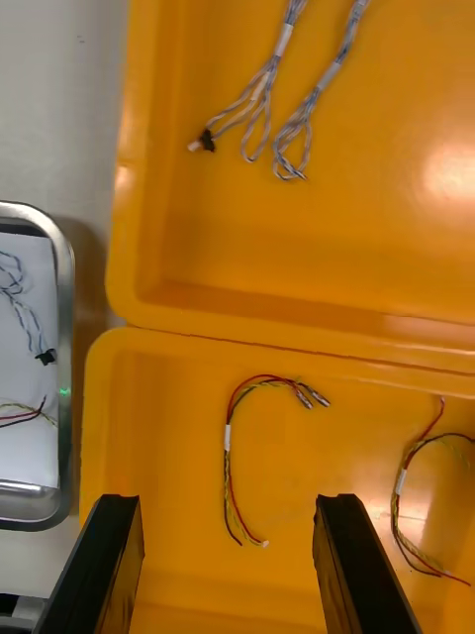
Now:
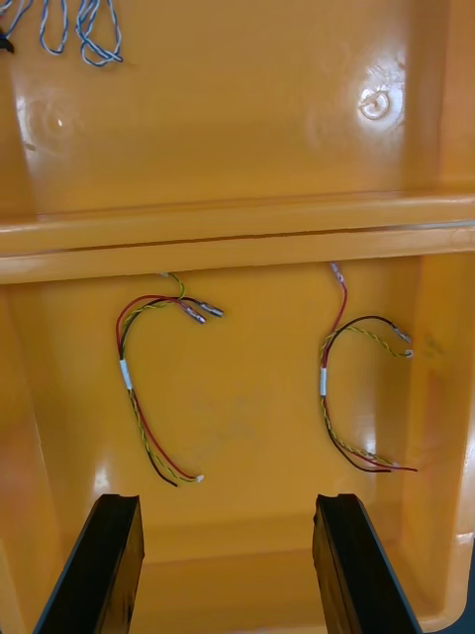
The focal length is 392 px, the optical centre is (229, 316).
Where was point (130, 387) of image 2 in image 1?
[227, 449]
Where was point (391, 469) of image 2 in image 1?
[441, 575]
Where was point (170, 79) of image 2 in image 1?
[340, 201]
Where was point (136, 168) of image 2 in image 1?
[289, 266]
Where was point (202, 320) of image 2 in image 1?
[309, 406]
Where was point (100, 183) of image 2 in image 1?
[254, 272]
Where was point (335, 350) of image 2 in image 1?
[419, 456]
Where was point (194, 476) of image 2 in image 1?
[260, 541]
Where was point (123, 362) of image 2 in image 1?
[228, 426]
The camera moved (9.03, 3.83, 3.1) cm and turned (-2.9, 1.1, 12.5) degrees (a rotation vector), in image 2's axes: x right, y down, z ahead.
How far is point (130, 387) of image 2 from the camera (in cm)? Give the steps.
Same point in image 1: (227, 449)
Lens distortion: small
With the camera's turn undone = (227, 449) rotated by (2.9, -1.1, -12.5) degrees = (246, 425)
Parallax in x = 246 - 130 = 116 px
Pixels from centre = 246 - 229 = 17 px
Depth = (focal length * move right - pixels from centre * move ahead) / parallax = (392 * 9.03 - 17 * 3.1) / 116 = (3539.76 - 52.7) / 116 = 3487.06 / 116 = 30.1 cm
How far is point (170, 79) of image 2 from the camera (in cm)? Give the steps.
Same point in image 1: (340, 201)
Lens distortion: small
With the camera's turn undone = (340, 201) rotated by (2.9, -1.1, -12.5) degrees = (304, 159)
Parallax in x = 304 - 170 = 134 px
Pixels from centre = 304 - 229 = 75 px
Depth = (focal length * move right - pixels from centre * move ahead) / parallax = (392 * 9.03 - 75 * 3.1) / 134 = (3539.76 - 232.5) / 134 = 3307.26 / 134 = 24.7 cm
